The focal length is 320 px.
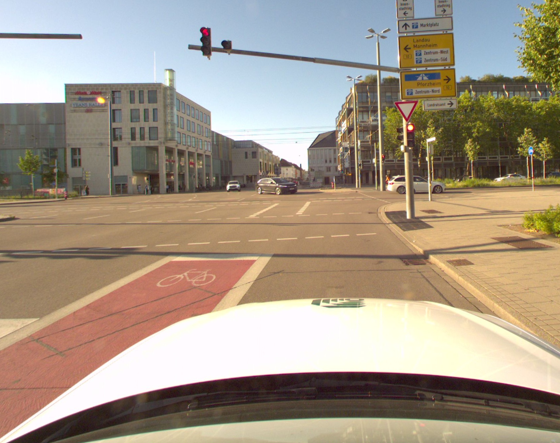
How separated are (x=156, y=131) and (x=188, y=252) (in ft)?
210

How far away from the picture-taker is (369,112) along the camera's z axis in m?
60.9

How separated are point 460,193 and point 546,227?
58.9 feet

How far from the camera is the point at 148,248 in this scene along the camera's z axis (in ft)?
25.9

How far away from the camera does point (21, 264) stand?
7006 millimetres

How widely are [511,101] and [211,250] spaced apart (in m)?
65.5

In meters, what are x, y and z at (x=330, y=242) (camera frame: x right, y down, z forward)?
(1.23, 0.47, 7.60)

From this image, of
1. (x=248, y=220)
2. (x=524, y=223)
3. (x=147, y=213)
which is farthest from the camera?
(x=147, y=213)

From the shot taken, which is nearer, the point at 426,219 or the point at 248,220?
the point at 426,219

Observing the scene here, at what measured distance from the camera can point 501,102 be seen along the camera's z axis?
4811cm

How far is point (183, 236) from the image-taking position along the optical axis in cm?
923

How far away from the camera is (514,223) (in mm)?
7949

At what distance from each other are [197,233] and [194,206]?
11.2 metres

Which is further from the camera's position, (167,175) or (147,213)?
(167,175)

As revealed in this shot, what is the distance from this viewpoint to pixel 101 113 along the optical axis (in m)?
65.2

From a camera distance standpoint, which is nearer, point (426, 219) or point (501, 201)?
point (426, 219)

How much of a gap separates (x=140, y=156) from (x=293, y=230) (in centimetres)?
6327

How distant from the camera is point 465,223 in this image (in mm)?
8616

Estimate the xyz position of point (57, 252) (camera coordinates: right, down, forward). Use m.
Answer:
(-4.66, 0.58, 7.98)

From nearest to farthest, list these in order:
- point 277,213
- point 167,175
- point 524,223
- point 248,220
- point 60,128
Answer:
point 524,223 < point 248,220 < point 277,213 < point 60,128 < point 167,175

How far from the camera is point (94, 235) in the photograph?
1020 cm

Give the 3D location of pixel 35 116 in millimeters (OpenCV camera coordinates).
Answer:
(-44759, -19741, 66460)

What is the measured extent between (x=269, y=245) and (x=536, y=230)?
623 centimetres
